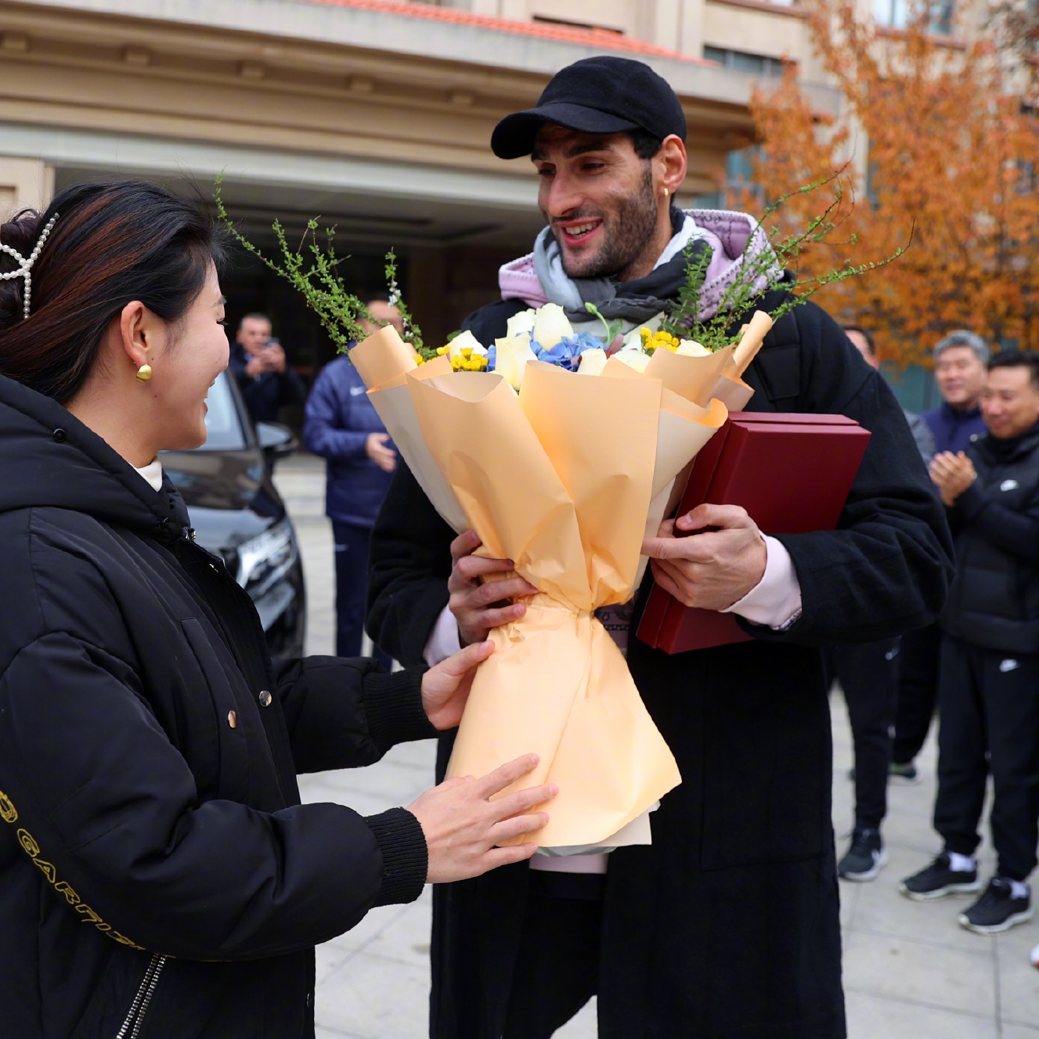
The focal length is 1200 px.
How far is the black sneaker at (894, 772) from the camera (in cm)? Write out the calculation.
Opposite edges: (846, 772), (917, 772)
Actual size parallel to the image plane ≈ 35.1 cm
Apparent size = 917 − 846 = 71 px
Distance = focal length × actual size ÷ apparent size = 1200 × 35.1 ÷ 71 = 593.2 cm
